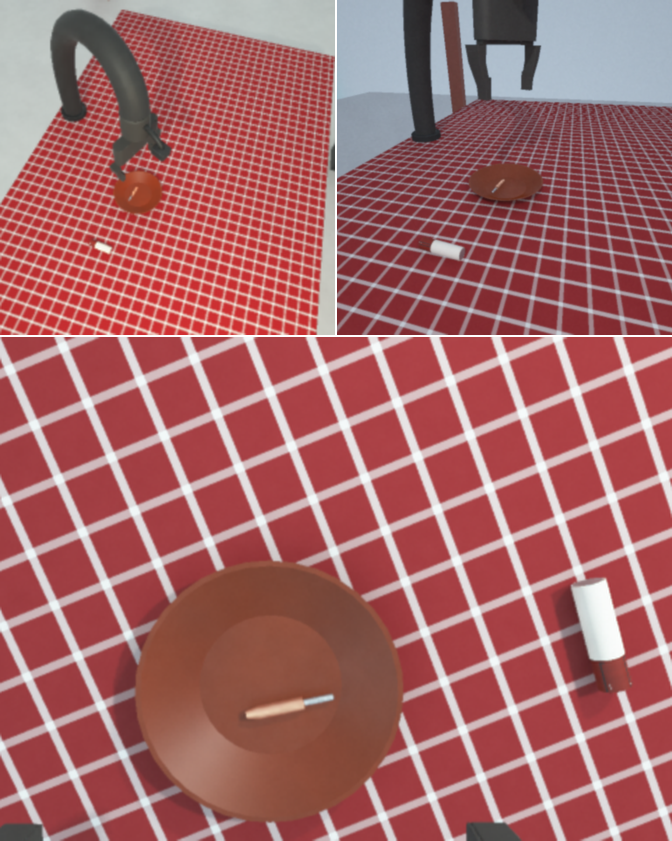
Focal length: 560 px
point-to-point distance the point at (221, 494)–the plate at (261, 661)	3.9 inches.
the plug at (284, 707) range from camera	12.7 inches.
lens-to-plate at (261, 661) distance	12.9 inches.
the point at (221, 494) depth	12.6 inches.
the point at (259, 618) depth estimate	12.8 inches.
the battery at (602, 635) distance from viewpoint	13.0 inches.
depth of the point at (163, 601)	12.7 inches.
